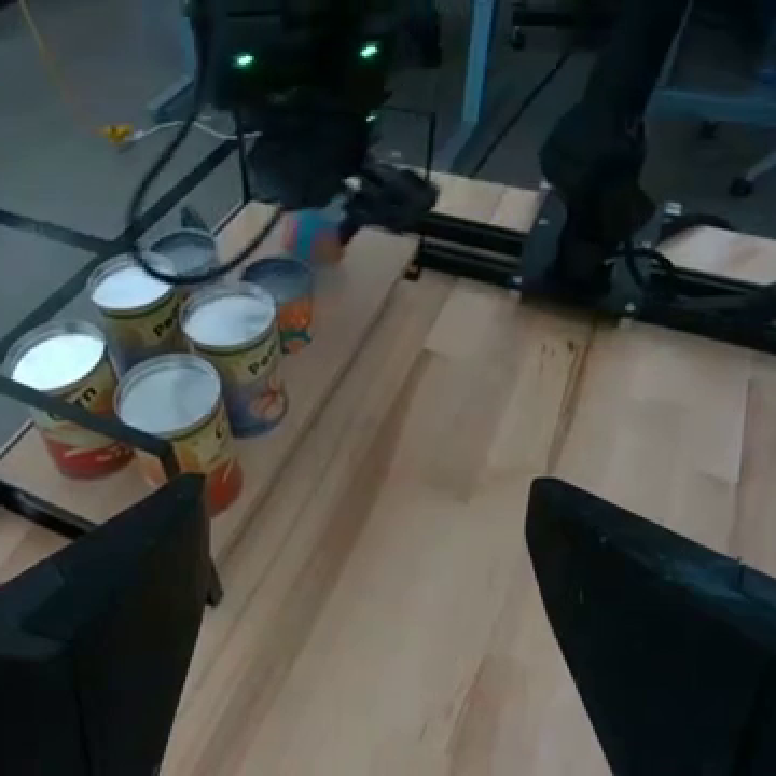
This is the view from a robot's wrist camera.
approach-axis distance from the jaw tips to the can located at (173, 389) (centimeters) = 32
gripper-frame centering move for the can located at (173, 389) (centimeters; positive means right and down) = (-10, 9)
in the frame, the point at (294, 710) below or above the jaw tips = below
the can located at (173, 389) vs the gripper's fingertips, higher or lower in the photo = higher
